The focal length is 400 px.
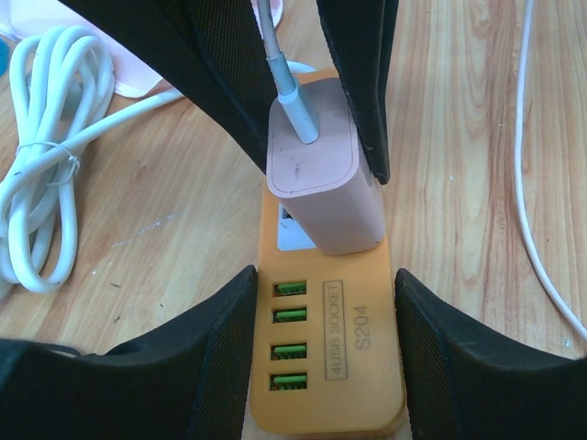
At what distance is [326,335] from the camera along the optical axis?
12.7cm

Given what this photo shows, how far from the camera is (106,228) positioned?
22.7cm

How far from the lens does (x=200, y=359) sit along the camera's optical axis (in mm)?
75

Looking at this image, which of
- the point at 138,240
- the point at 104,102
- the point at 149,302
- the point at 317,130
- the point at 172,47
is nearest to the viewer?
the point at 172,47

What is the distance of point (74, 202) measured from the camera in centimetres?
24.5

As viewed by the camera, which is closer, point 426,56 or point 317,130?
point 317,130

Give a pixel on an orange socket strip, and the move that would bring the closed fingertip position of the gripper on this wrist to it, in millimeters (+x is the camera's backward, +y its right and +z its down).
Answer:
[355, 348], offset (26, 5, 21)

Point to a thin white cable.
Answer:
[520,202]

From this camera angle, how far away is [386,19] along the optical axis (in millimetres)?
87

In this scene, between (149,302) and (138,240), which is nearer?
(149,302)

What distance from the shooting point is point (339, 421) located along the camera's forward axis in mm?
114

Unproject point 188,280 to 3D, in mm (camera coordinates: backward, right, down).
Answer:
(-193, -49, 29)

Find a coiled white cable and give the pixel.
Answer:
(20, 183)

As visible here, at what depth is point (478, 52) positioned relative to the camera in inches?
8.39

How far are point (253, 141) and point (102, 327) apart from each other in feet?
0.436

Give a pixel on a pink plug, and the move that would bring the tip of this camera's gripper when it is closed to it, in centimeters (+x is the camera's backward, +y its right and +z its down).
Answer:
(318,174), offset (4.0, -0.7, -3.2)

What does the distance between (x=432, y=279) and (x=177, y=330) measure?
10.8cm

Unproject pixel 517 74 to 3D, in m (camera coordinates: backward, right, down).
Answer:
(-0.198, 0.118, -0.077)

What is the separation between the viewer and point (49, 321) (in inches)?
8.09

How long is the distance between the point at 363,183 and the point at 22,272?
16.7 centimetres

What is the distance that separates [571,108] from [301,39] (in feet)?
0.551
